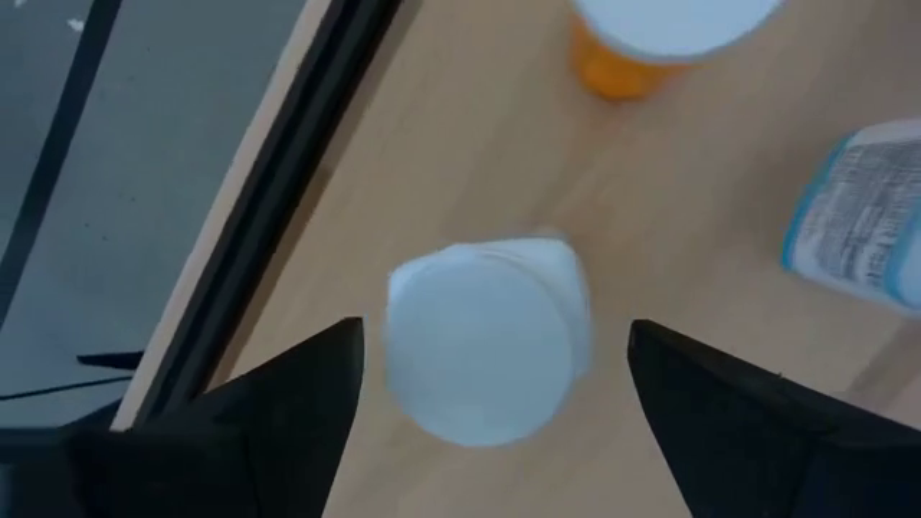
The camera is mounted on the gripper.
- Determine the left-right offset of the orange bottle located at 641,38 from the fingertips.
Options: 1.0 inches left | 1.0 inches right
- 1.0 inches right
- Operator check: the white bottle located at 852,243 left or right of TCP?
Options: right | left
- right
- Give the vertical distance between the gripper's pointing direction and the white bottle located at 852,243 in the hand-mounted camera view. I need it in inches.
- 0.7 inches up
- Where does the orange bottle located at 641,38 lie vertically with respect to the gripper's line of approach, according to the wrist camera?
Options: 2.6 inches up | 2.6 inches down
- 2.6 inches up
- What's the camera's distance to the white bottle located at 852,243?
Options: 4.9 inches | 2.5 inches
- 4.9 inches
